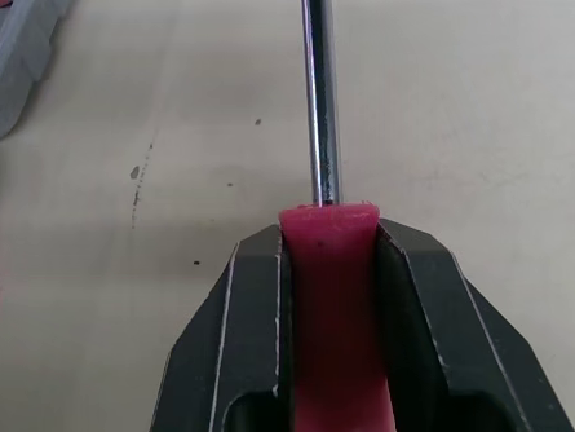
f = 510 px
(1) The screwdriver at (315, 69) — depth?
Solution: It's about 100 mm away.
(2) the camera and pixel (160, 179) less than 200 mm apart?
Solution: Yep
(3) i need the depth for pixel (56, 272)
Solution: Looks like 133 mm.
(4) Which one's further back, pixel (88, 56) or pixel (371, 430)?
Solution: My answer is pixel (88, 56).
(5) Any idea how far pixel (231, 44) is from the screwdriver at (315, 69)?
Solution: Straight line: 67 mm.
